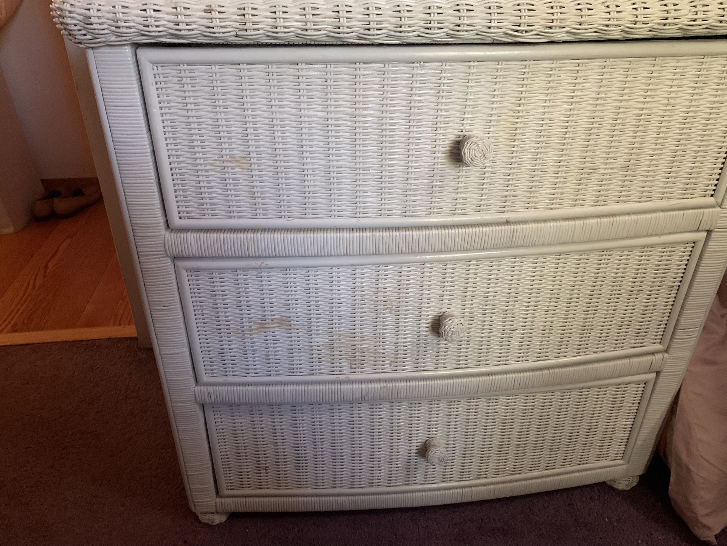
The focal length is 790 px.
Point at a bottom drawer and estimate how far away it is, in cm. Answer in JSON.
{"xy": [423, 439], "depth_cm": 116.6}
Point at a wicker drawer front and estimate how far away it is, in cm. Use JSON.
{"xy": [434, 309], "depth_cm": 105.4}
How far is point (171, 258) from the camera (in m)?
0.984
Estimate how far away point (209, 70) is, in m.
0.895
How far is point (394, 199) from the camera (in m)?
0.976
